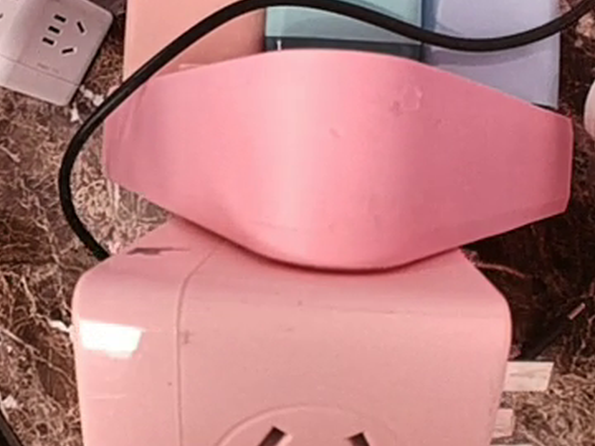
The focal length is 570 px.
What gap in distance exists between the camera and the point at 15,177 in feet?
1.007

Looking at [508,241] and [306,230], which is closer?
[306,230]

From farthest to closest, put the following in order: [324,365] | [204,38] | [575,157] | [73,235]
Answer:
[73,235]
[575,157]
[204,38]
[324,365]

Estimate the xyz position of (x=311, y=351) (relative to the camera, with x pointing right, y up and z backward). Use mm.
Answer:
(2, -16, -70)

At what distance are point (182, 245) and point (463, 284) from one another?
0.146 feet

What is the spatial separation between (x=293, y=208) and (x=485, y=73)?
3.60 inches

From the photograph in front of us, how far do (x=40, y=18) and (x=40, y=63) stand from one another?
0.023m

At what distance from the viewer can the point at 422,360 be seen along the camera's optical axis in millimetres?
69

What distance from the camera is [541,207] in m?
0.133

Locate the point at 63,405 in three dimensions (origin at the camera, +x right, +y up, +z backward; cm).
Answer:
(-12.3, -9.7, -27.1)

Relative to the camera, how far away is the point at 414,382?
69 millimetres

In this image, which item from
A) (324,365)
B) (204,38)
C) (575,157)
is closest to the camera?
(324,365)

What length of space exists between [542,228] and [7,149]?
296 millimetres

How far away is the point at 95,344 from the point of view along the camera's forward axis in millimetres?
71

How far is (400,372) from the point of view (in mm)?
69

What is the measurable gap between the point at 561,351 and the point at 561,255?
33mm

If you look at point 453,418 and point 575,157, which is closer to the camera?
point 453,418

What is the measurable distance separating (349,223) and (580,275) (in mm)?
134

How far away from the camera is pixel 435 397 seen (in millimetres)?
70

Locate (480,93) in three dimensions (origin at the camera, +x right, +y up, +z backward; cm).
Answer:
(3.4, 2.4, -9.9)

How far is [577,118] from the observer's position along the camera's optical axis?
180mm

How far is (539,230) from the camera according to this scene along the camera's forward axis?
0.183 meters
